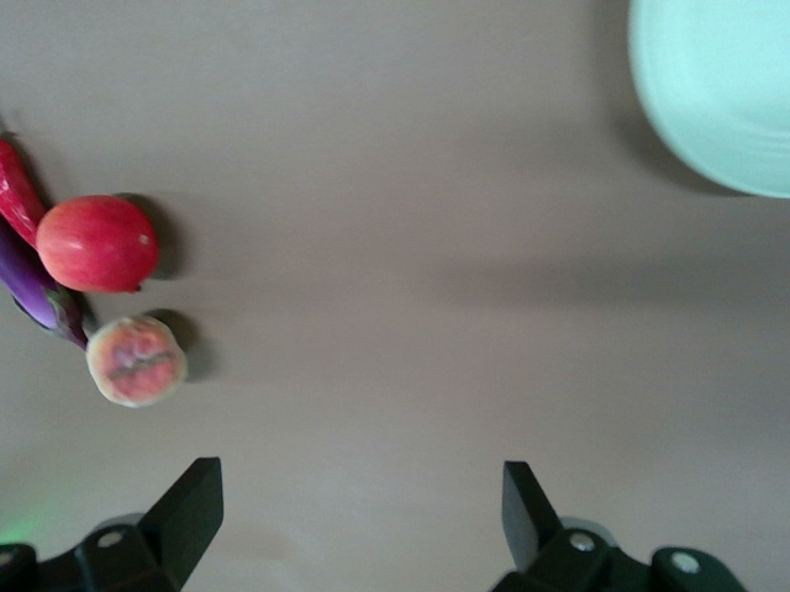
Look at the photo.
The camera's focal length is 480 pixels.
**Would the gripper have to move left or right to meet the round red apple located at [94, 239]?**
Going by the photo, left.

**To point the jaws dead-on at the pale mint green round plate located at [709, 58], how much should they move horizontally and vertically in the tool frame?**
0.19 m to the right and 0.19 m up to line up with the pale mint green round plate.

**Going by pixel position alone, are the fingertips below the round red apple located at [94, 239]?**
Yes.

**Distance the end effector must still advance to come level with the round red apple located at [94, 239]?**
That'd be 0.19 m.

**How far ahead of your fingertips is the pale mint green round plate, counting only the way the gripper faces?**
Close to 0.13 m.

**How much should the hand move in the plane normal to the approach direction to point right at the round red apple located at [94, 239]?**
To center the round red apple located at [94, 239] on the tool axis, the gripper moves 0.21 m to the left and 0.08 m up.

